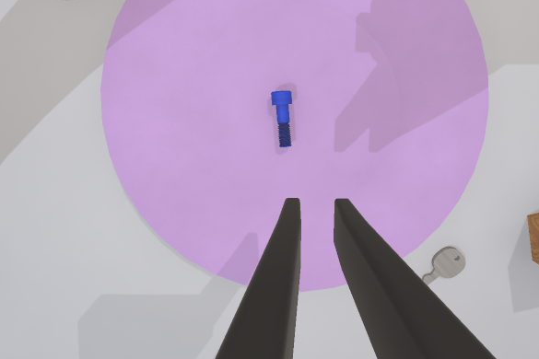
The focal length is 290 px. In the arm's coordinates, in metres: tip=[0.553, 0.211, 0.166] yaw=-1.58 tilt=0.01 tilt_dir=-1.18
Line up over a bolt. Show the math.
Bolt: pixel (283, 115)
Going straight down, the gripper lands at: (307, 179)
Error right in the image ≈ -0.016 m
Error up in the image ≈ 0.042 m
Image right, in the arm's axes = (cos(yaw), sin(yaw)) = (cos(-1.58), sin(-1.58)) = (-0.009, -1.000)
Image up, in the arm's axes = (-sin(yaw), cos(yaw)) = (1.000, -0.009)
Move = error right * image right + error up * image up = -0.016 * (-0.009, -1.000) + 0.042 * (1.000, -0.009) = (0.042, 0.016) m
New position = tip + move = (0.553, 0.211) + (0.042, 0.016) = (0.595, 0.227) m
Length of the move = sqrt(0.042^2 + 0.016^2) = 0.045 m
Lined up to begin with (within 0.02 m)? 0.045 >= 0.02, so no
